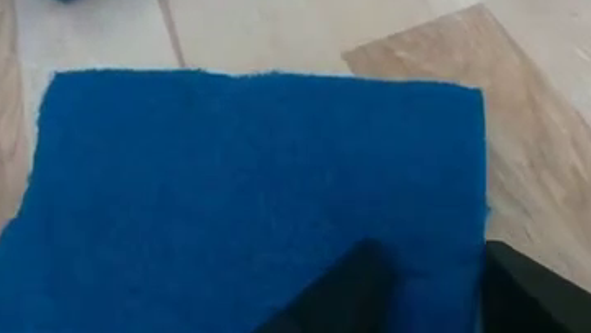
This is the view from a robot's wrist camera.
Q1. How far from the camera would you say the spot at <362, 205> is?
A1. It's roughly 10.4 centimetres from the lens.

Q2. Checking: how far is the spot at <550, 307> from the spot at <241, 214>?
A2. It's about 6.1 centimetres.

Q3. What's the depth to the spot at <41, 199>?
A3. 11.7 centimetres or so.

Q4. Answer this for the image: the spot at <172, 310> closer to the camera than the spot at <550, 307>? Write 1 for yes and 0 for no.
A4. 0

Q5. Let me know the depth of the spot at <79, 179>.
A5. 11.7 centimetres, roughly.

